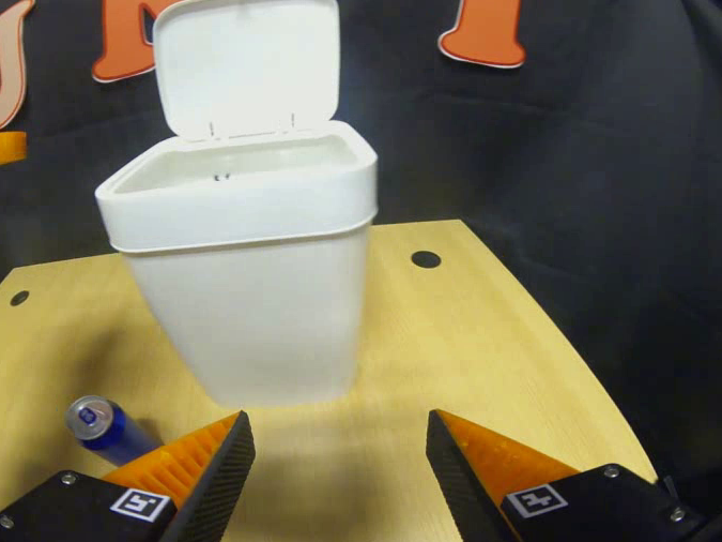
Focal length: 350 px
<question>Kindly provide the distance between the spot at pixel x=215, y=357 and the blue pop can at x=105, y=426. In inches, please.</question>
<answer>4.8in</answer>
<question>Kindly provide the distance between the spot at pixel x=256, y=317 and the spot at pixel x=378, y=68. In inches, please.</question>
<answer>16.3in</answer>
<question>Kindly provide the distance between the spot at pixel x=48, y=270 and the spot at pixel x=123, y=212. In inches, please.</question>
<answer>25.4in</answer>
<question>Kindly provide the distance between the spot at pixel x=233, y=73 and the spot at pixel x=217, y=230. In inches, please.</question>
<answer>8.6in</answer>
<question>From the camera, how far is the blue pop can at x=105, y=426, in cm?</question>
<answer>18.3cm</answer>
